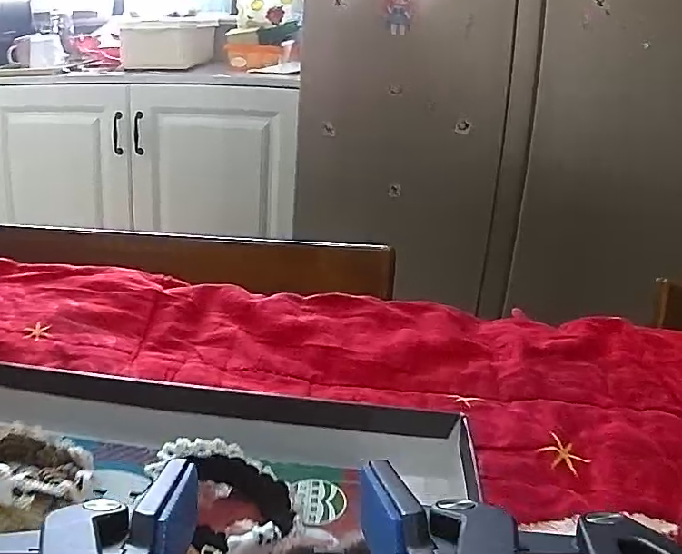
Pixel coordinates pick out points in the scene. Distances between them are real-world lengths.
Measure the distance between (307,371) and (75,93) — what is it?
149.2cm

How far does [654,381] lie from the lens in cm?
44.2

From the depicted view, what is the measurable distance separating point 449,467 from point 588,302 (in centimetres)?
115.4

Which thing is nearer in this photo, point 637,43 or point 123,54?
point 637,43

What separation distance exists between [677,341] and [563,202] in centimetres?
86.3

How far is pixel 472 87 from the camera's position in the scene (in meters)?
1.239

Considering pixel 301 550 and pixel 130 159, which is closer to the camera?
pixel 301 550

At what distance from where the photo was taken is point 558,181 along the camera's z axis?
50.75 inches

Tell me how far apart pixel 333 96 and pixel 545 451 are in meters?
1.017

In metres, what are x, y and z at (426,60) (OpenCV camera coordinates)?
(0.165, -0.408, 1.226)

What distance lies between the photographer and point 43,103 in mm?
1656

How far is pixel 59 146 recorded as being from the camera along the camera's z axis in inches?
66.89

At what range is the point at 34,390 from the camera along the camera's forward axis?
1.099 feet

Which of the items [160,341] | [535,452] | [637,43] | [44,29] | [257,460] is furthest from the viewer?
[44,29]

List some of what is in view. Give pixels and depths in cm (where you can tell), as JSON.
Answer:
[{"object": "shallow black-rimmed box", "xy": [141, 386], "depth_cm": 33.1}, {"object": "fridge", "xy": [522, 12], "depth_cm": 117.7}, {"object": "black scrunchie", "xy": [254, 489], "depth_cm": 29.5}, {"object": "brown scrunchie", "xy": [23, 452]}, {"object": "red quilt", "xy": [558, 366], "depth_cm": 44.9}]

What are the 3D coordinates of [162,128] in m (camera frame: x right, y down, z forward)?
(-0.454, -0.386, 1.670)

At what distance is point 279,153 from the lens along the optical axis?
5.489 ft

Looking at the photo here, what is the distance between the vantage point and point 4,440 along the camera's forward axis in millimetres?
302
